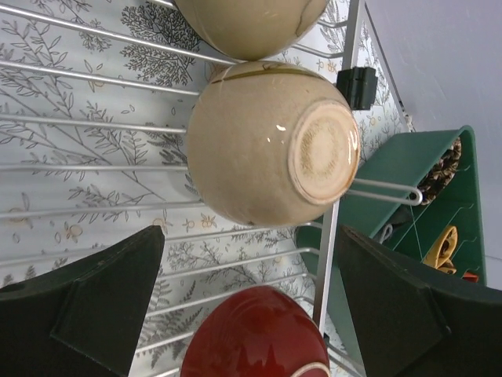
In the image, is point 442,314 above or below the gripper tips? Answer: below
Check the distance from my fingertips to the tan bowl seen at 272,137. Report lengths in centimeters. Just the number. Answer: 5.0
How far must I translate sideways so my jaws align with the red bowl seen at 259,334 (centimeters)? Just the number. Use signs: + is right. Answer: 0.7
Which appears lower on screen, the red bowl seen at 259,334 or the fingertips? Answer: the red bowl seen at 259,334
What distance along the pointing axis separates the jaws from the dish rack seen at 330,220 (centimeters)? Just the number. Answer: 6.4
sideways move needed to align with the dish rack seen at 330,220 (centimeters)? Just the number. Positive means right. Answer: 6.6
